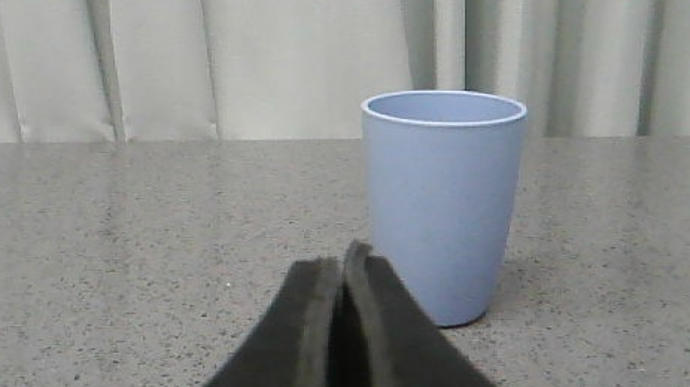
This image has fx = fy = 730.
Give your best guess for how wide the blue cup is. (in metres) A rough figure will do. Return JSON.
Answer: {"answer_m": 0.07}
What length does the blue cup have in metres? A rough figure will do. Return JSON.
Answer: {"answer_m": 0.12}
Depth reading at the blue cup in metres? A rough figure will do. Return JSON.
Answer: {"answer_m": 0.32}
